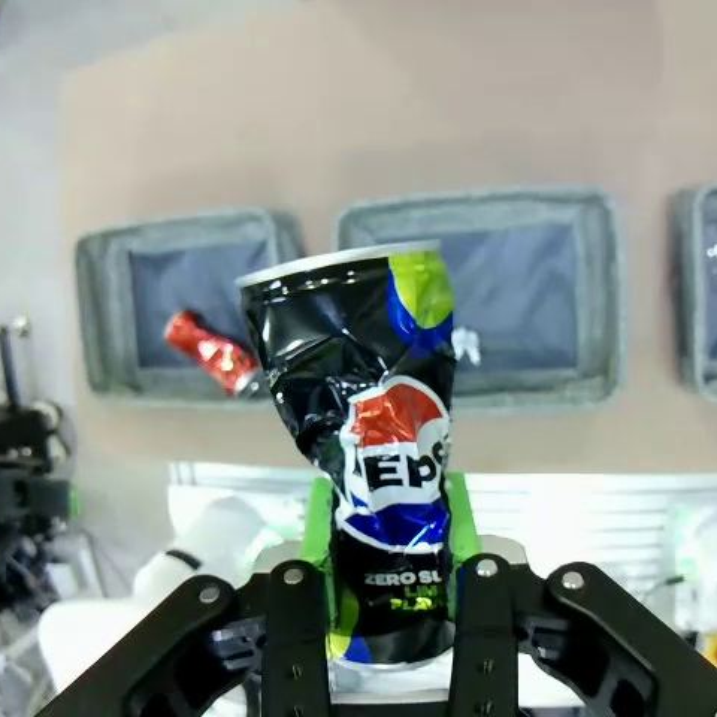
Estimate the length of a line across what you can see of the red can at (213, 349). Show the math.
Actual size: about 4.6 cm
Edge pixels: (201, 365), (225, 336)
Size in pixels = sqrt((225 - 201)^2 + (365 - 336)^2) = 38 px
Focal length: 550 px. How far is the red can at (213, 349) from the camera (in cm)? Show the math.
Distance from the camera = focal length * actual size / size in pixels = 550 * 4.6 / 38 = 66.6 cm
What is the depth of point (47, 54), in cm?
166.6
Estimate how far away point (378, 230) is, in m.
0.597
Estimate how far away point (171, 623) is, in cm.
9.4
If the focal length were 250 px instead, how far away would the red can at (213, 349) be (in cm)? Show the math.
Distance from the camera = focal length * actual size / size in pixels = 250 * 4.6 / 38 = 30.3 cm
